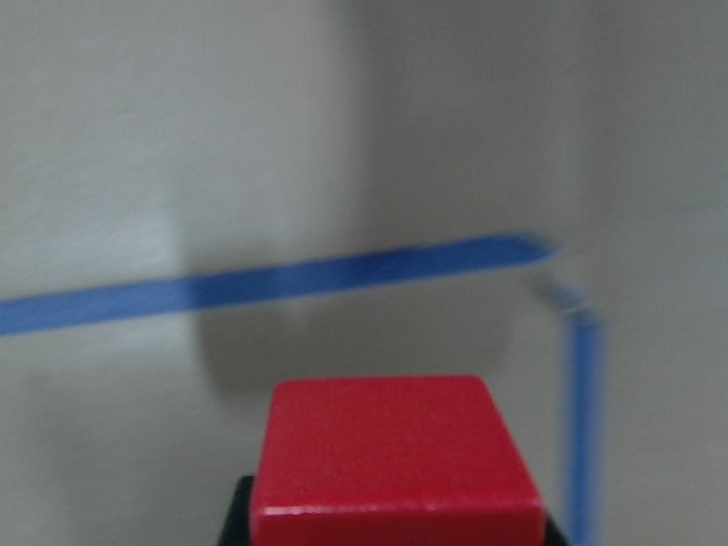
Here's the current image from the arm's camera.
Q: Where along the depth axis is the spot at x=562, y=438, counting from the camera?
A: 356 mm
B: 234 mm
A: B
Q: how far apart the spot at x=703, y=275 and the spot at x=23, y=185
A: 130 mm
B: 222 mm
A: B
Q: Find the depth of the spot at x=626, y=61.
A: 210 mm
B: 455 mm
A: A
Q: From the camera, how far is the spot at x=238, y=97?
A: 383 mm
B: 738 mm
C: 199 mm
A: C
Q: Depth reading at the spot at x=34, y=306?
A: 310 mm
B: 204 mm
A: B
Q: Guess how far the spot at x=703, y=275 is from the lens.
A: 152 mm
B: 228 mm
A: B
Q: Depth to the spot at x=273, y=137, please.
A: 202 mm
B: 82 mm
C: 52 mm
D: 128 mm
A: A
